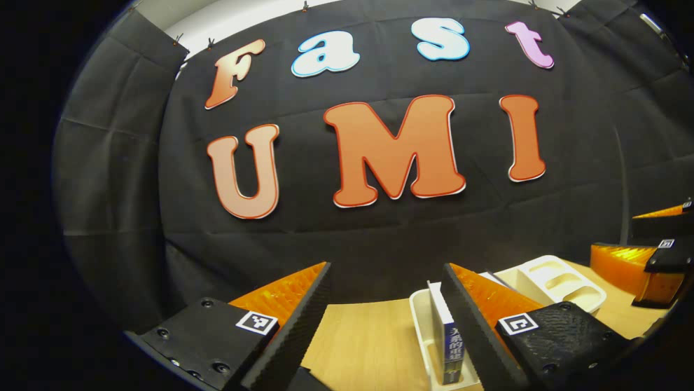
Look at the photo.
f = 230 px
Length of the straight line joining the spot at (496,52) and the spot at (312,148)?
A: 0.866 m
B: 0.597 m
C: 1.255 m
D: 0.412 m
Answer: B: 0.597 m
What distance separates the spot at (384,153) from the spot at (463,188)?
A: 0.035 m
B: 0.217 m
C: 0.118 m
D: 0.064 m
Answer: B: 0.217 m
depth of the spot at (386,203)
A: 1.002 m
B: 0.528 m
C: 0.278 m
Answer: B: 0.528 m
How far away does the spot at (312,148) sit from the point where this was shot?
A: 0.294 m
B: 0.538 m
C: 0.161 m
Answer: B: 0.538 m
